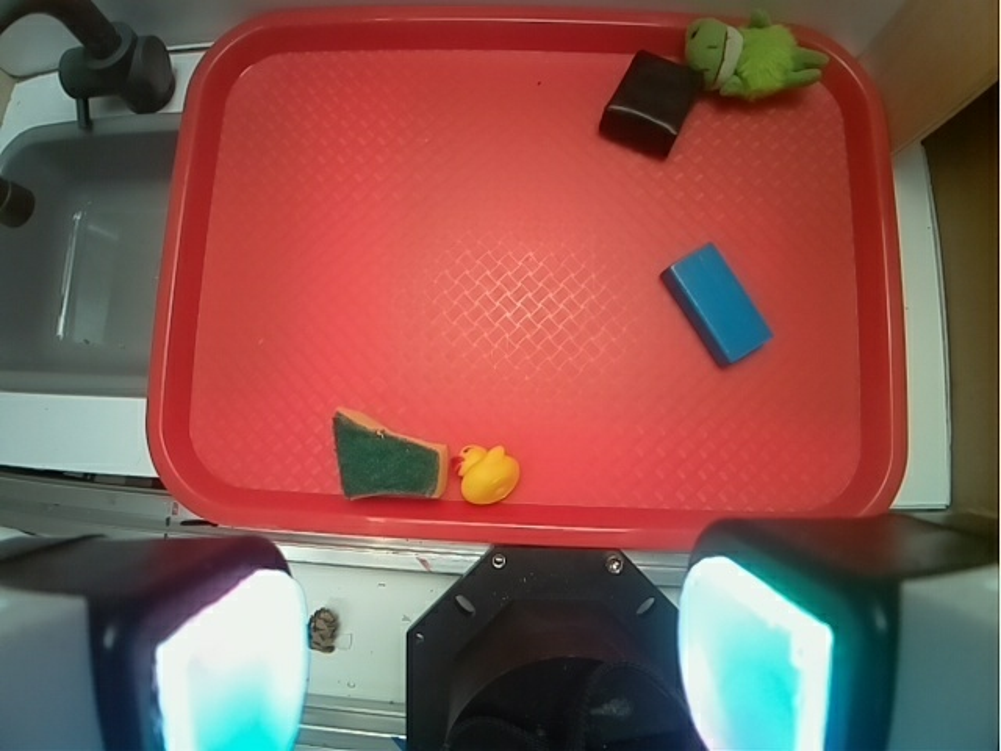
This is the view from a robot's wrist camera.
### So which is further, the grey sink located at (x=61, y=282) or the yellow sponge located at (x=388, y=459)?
the grey sink

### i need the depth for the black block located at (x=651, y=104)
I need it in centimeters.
27.7 centimeters

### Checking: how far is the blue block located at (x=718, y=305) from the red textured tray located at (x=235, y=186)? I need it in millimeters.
287 millimeters

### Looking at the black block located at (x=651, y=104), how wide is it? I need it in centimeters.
4.1 centimeters

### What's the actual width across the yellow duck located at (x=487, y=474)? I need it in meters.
0.032 meters

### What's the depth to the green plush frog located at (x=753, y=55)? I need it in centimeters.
26.8 centimeters

